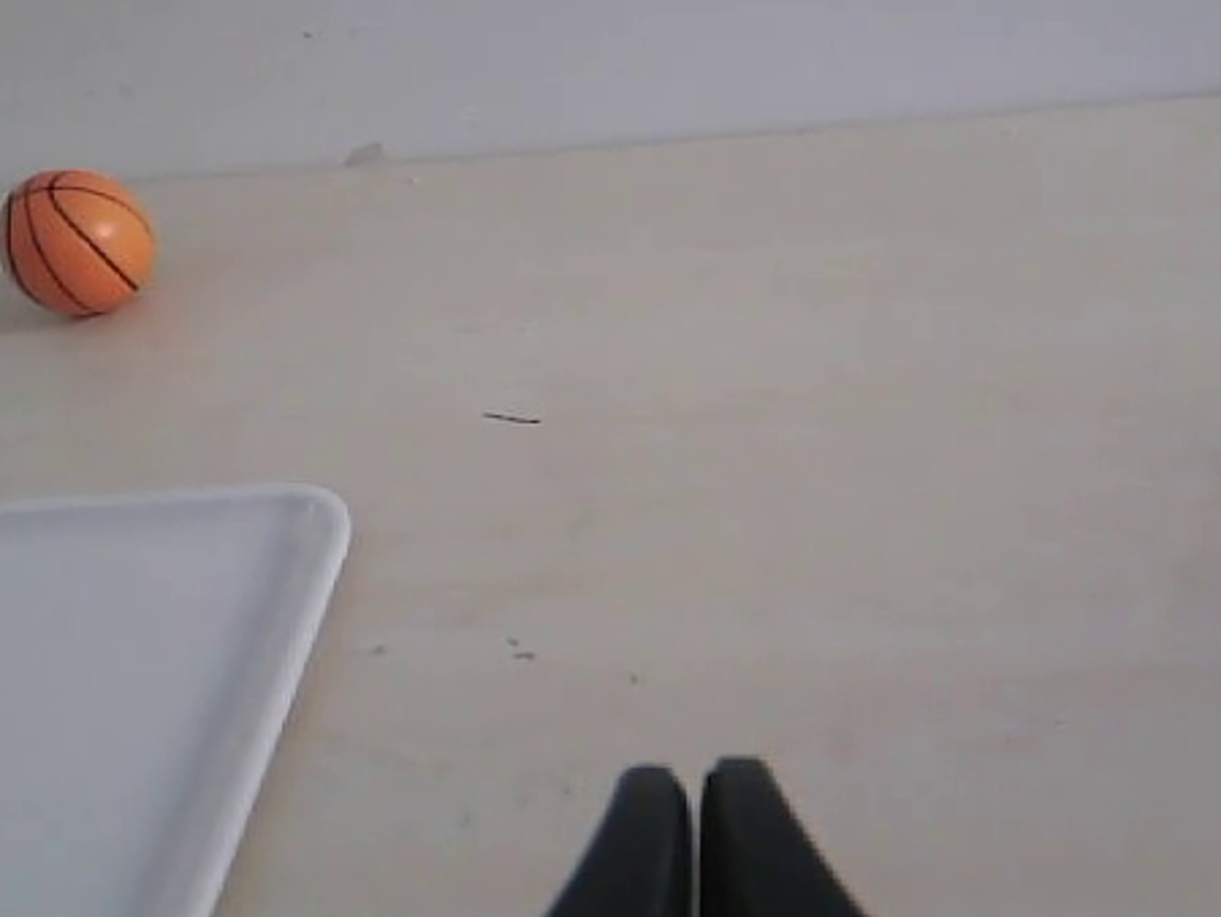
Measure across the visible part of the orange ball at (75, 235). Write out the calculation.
Actual size ≈ 5.8 cm
Endpoints: (75, 172), (75, 316)
Size in pixels = 316 - 172 = 144 px
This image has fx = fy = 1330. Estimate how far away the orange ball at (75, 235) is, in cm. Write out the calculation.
Depth = focal length * actual size / size in pixels = 1330 * 5.8 / 144 = 53.6 cm
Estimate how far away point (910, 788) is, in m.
0.326
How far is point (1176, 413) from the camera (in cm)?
43.5
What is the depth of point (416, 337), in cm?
53.0
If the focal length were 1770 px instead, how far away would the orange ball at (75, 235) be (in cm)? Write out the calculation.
Depth = focal length * actual size / size in pixels = 1770 * 5.8 / 144 = 71.3 cm
